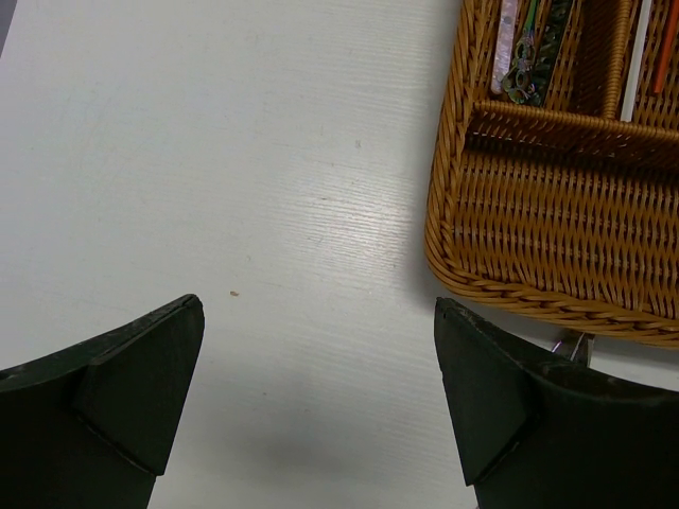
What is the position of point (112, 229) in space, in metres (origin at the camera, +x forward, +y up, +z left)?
(0.335, 0.023, 0.177)

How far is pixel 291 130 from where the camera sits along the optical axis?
1.101 ft

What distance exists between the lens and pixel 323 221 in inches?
12.82

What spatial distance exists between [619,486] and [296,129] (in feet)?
1.040

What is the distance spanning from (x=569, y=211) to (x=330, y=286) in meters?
0.187

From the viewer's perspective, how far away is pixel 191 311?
0.454ft

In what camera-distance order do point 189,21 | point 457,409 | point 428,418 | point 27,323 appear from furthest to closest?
1. point 189,21
2. point 27,323
3. point 428,418
4. point 457,409

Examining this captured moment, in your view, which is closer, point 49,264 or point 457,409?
point 457,409

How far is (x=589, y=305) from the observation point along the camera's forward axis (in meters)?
0.252

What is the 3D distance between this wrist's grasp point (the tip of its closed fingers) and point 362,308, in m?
0.170

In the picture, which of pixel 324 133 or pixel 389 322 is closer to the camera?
pixel 389 322

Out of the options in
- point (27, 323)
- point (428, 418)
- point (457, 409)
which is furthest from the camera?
point (27, 323)

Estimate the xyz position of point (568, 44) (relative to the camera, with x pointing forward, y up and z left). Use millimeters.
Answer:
(319, 166, -183)

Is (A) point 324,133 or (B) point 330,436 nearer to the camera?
(B) point 330,436

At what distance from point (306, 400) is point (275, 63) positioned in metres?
0.271

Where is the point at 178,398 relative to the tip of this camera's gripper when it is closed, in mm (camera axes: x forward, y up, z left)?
(-22, -26, 42)

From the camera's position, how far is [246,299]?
12.68 inches

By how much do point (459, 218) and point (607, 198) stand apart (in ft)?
0.364

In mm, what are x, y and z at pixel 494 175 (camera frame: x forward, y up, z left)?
(315, 63, -124)

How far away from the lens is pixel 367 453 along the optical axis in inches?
11.95

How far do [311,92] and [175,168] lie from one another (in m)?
0.126

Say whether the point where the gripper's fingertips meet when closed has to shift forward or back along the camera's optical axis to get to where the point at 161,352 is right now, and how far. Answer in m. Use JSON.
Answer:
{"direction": "back", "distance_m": 0.034}

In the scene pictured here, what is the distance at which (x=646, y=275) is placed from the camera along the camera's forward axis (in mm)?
298

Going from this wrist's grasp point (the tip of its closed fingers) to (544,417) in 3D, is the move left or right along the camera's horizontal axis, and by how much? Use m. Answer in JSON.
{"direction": "right", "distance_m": 0.042}

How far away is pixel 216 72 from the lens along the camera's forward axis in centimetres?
34.5

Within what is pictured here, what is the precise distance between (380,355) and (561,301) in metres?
0.128

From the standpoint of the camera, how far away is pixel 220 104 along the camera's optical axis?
0.342m
